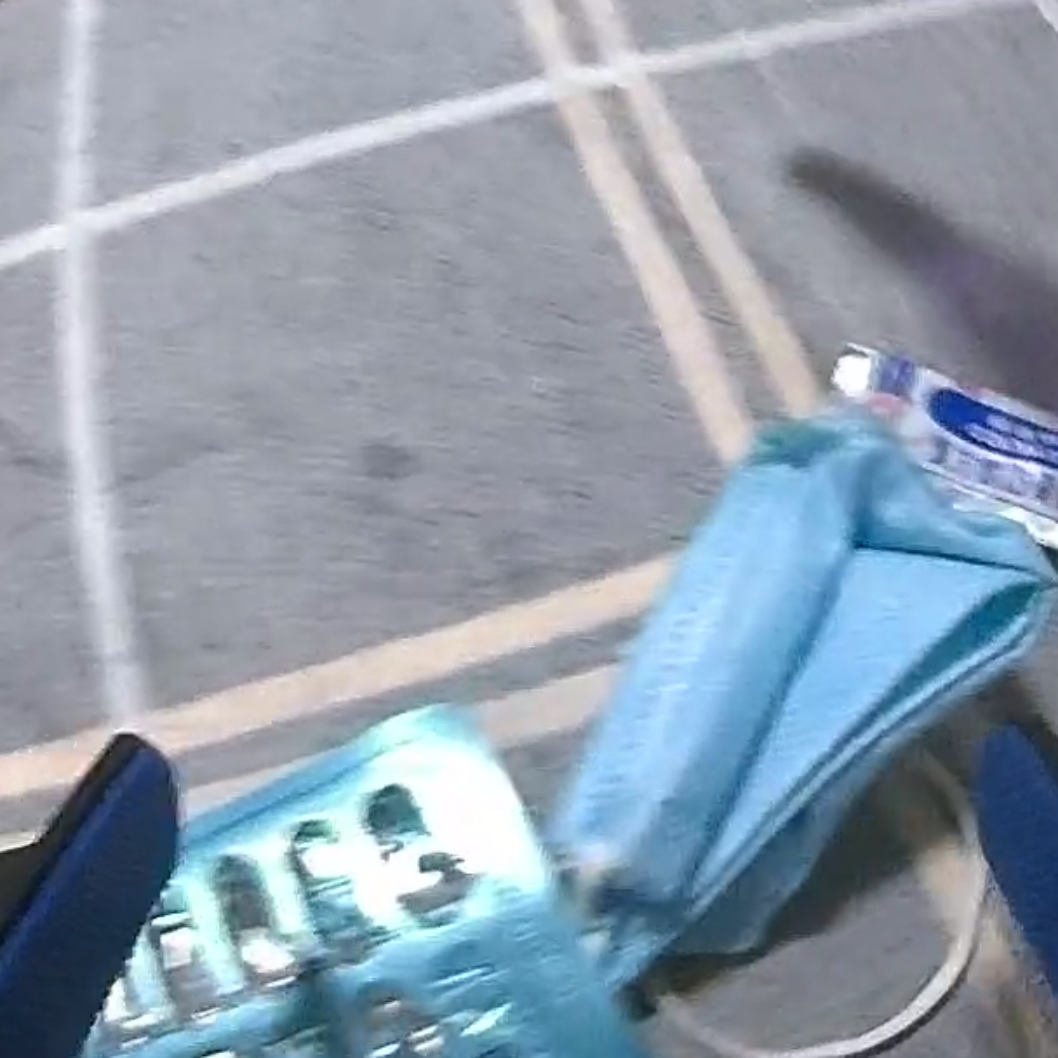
What's the grasp width for the blue face mask at (x=834, y=608), in m?
Answer: 0.039 m, roughly.
Measure the blue face mask at (x=834, y=608) to the teal blister pack at (x=361, y=1017), straight line. In m, please.
Answer: Straight line: 0.089 m.
Tell me the distance from the viewpoint to the blue face mask at (x=834, y=608). In m, please.
Answer: About 0.151 m.
